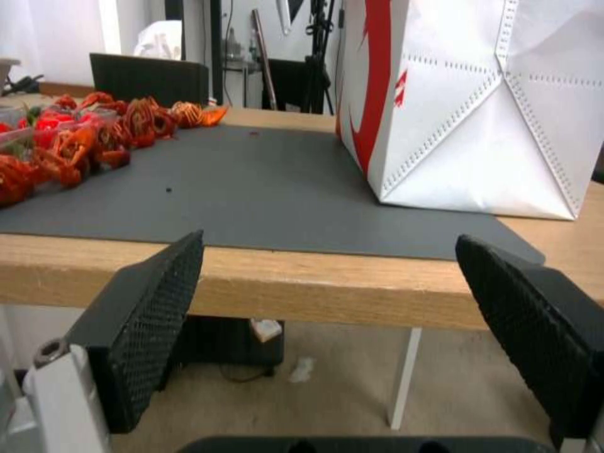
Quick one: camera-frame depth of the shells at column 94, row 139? 0.287 metres
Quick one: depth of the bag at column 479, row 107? 0.269 metres
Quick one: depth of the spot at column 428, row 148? 0.276 metres
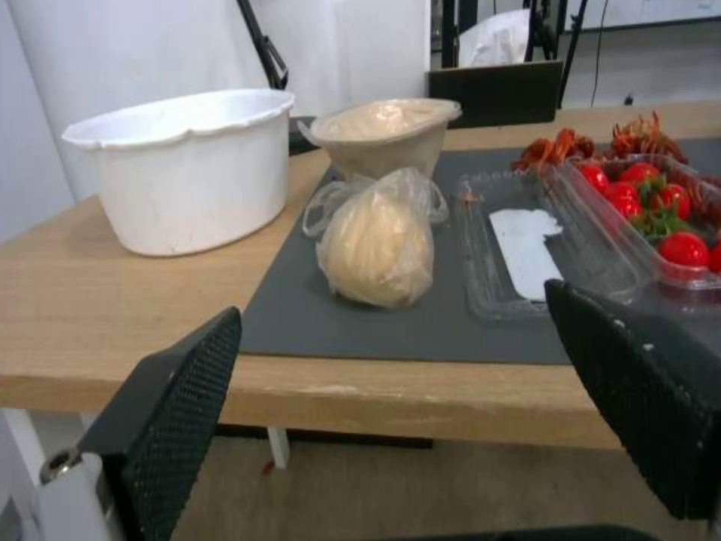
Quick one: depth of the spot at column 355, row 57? 0.722 metres
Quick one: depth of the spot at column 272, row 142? 0.371 metres
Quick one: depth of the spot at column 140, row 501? 0.067 metres
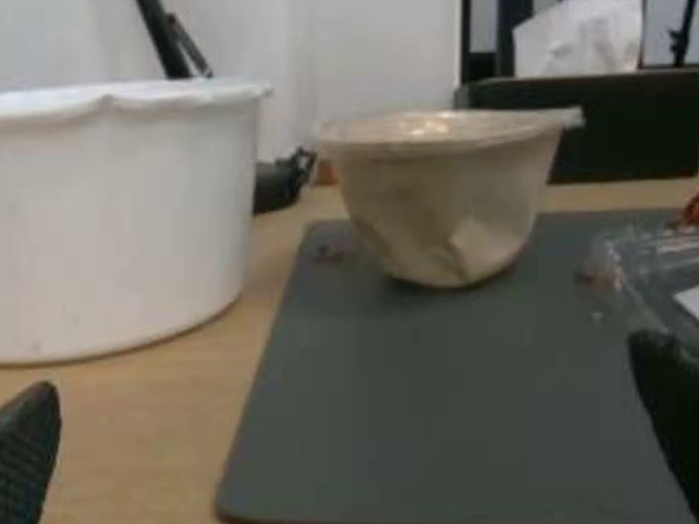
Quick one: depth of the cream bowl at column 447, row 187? 0.348 metres
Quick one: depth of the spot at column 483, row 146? 0.336 metres
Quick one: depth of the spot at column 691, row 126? 0.704 metres
